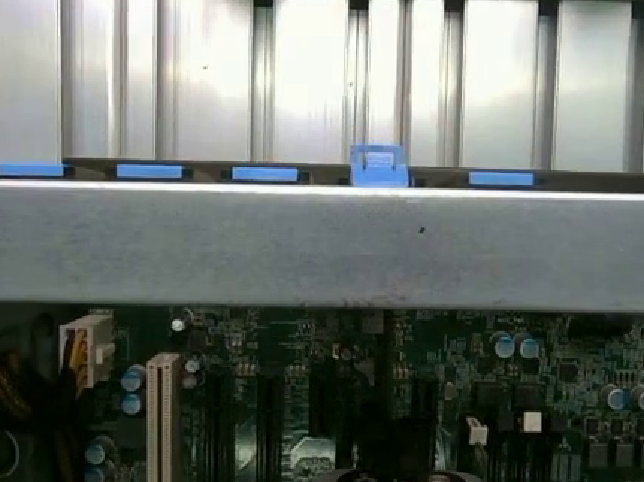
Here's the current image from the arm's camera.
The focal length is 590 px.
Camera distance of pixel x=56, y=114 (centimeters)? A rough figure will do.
~25 cm

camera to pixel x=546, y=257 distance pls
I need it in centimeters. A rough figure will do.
~8 cm

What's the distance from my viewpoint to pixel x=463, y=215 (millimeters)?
~80 mm

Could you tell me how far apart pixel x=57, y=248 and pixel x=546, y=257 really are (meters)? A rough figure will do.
~0.07 m

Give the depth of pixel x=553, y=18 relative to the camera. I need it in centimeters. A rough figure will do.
~25 cm

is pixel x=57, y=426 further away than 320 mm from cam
Nope

